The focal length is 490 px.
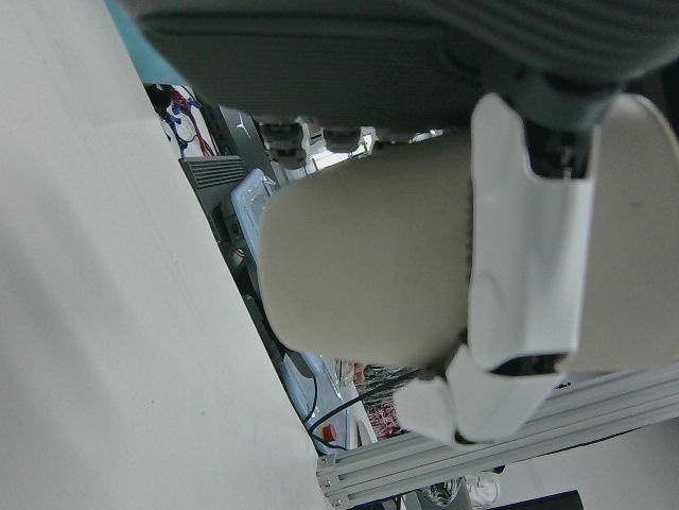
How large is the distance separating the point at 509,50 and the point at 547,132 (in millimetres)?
15

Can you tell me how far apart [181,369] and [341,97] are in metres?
0.360

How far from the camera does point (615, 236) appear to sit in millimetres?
91

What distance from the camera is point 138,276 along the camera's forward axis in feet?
1.262

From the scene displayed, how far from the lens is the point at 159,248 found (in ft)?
1.416

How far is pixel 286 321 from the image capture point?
125 millimetres

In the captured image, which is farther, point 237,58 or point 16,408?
point 16,408

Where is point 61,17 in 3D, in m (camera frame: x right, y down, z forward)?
(-0.232, -0.194, 0.404)

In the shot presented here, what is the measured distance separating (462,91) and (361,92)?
1.7 cm

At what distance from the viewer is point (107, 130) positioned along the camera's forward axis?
41.5cm

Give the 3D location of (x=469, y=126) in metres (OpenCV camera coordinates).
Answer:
(0.025, -0.025, 0.096)

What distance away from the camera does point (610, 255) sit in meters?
0.092

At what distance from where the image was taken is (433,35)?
72 mm

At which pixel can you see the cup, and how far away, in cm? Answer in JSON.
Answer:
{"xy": [367, 271], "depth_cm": 10.8}

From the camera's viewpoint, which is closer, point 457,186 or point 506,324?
point 506,324

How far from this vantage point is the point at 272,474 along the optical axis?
0.492 meters

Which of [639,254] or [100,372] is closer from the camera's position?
[639,254]

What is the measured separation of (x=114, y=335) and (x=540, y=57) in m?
0.336
